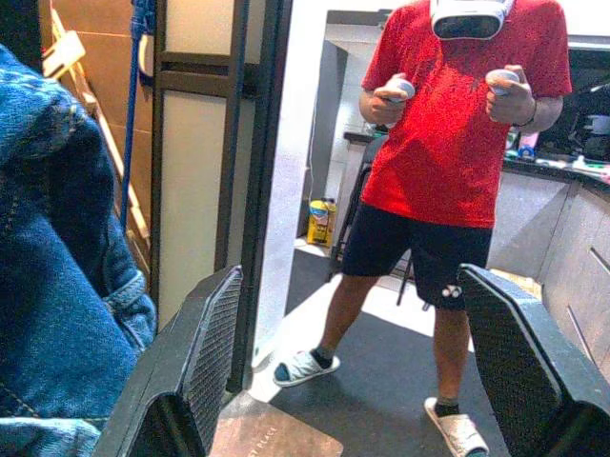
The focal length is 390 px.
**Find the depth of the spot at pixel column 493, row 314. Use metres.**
Around 0.091m

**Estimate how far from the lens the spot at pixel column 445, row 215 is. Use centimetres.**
Around 100.6cm

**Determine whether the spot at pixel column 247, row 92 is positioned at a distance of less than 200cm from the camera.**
Yes

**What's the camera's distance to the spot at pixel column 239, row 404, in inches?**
Around 47.8in

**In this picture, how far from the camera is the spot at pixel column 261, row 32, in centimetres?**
Around 93.4cm

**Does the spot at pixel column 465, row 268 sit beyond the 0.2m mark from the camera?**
No

